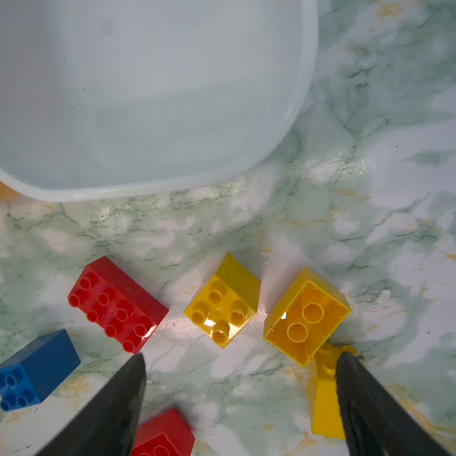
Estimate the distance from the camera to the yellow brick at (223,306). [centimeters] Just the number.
14.5
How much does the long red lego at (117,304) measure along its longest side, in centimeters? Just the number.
6.1
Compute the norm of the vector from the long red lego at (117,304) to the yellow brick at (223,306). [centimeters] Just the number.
8.5
